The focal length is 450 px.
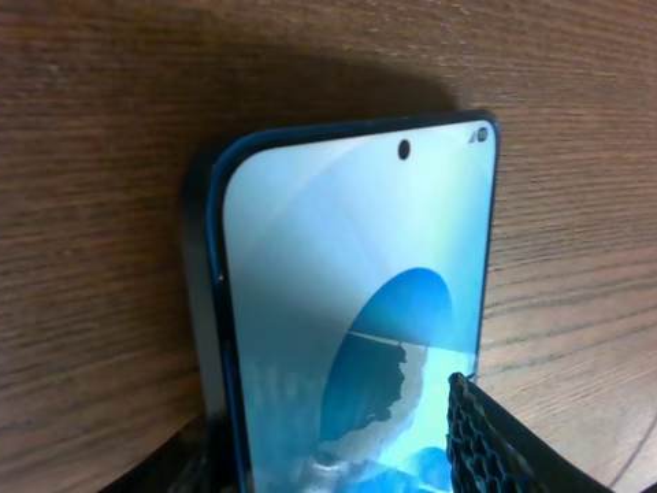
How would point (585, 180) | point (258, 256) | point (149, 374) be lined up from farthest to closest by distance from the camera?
point (585, 180) > point (149, 374) > point (258, 256)

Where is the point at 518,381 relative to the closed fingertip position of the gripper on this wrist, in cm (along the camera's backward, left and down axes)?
(-4.7, -5.8, 1.0)

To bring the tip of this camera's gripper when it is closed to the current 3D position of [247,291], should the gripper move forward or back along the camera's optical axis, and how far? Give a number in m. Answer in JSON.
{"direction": "back", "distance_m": 0.029}

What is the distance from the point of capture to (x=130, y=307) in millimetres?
82

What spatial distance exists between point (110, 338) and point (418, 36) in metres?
0.084

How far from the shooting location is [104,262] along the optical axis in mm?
78

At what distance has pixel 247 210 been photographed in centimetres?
6.3

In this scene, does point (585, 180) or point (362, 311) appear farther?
point (585, 180)

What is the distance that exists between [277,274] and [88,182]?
0.113 ft

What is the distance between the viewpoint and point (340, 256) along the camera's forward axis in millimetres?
74

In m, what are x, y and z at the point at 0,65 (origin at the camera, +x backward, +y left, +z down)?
(-0.065, 0.046, -0.026)

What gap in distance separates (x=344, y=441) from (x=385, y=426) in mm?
10

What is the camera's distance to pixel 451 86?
0.099 metres

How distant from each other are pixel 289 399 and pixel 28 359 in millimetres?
45

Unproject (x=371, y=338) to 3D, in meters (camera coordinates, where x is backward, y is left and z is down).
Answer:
(-0.083, -0.008, 0.017)

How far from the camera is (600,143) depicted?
127 mm

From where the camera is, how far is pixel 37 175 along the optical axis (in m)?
0.070

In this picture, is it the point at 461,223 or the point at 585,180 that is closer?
the point at 461,223

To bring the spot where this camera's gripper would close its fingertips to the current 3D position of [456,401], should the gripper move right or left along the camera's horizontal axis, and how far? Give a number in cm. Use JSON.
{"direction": "right", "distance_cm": 2.2}

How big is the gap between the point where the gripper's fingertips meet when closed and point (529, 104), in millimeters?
85

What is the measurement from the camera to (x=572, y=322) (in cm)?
14.7

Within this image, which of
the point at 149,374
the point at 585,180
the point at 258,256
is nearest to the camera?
the point at 258,256

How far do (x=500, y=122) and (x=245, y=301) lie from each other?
0.258 ft

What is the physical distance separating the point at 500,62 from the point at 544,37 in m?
0.015

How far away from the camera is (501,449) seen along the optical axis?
0.067 metres

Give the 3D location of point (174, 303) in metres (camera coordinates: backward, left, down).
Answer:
(-0.085, 0.029, 0.011)

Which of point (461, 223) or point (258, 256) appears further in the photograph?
point (461, 223)
